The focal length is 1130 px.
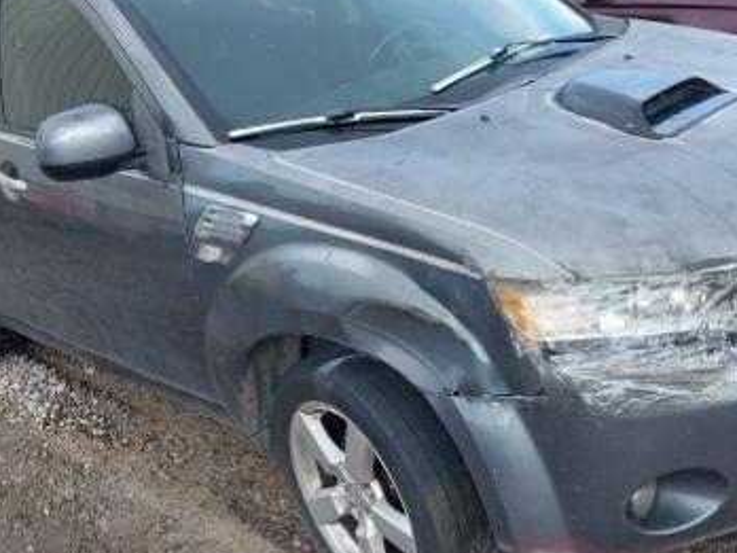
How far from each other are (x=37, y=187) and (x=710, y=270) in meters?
2.20

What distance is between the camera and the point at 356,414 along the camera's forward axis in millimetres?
2656

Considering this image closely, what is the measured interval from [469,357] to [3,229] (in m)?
2.13

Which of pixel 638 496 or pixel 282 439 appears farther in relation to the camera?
pixel 282 439

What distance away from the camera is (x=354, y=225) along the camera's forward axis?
263cm

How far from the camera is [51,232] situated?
12.0ft

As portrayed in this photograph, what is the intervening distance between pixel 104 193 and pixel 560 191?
1.44m

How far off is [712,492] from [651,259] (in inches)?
20.8

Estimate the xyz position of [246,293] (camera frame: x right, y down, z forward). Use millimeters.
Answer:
(-314, 43, 2919)

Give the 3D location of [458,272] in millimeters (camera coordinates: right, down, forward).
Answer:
(195, -9, 2435)

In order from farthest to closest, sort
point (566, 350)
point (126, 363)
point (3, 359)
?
point (3, 359) → point (126, 363) → point (566, 350)

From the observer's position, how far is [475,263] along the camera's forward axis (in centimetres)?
241

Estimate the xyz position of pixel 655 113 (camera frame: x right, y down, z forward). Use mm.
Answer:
(742, -422, 2881)

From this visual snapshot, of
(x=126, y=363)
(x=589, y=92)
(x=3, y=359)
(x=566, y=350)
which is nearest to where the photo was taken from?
(x=566, y=350)

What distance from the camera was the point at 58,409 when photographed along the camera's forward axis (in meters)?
4.55

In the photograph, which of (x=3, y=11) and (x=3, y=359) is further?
(x=3, y=359)

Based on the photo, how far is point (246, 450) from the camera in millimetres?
4018

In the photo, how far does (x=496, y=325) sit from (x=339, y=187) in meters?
0.56

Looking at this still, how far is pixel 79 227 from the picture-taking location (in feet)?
11.4

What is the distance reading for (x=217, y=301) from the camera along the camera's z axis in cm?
305

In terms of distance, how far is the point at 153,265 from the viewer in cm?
325

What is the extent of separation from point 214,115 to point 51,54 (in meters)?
0.83
